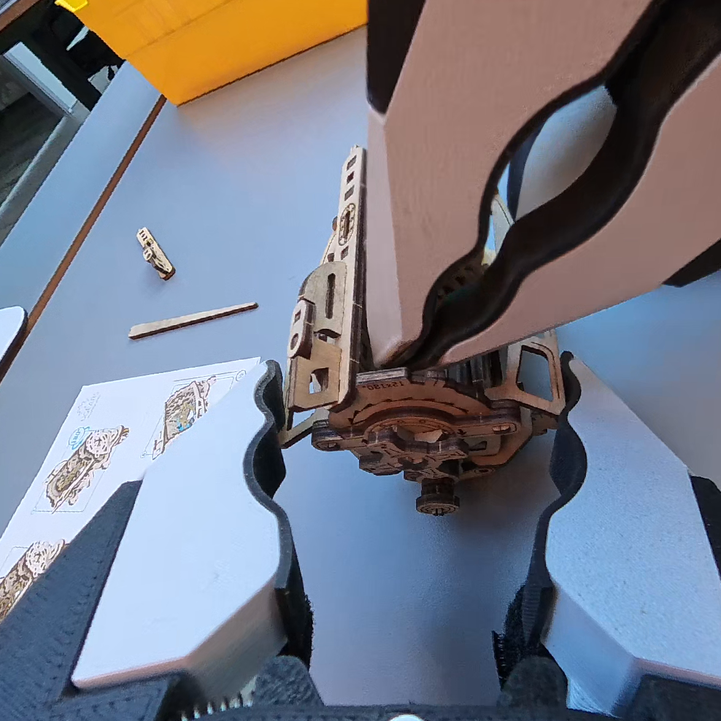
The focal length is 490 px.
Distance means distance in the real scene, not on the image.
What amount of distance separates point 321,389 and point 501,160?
61mm

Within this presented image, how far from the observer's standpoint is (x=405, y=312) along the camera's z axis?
0.326 feet

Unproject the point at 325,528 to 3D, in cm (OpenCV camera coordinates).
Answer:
(-1.2, 6.3, 18.2)

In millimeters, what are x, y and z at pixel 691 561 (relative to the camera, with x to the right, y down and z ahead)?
(49, 30, 65)

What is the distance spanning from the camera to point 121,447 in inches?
10.84

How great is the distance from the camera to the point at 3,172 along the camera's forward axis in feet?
14.539

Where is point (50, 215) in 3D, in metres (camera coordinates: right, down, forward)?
(-0.302, -0.139, 0.551)

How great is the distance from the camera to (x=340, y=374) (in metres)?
0.112

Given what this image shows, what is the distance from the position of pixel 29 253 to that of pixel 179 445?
514 millimetres

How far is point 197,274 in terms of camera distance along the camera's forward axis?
1.094 ft

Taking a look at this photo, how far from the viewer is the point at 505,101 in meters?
0.070

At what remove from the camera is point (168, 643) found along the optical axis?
0.064m

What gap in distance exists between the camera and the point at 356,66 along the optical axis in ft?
1.213

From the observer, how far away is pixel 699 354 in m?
0.142
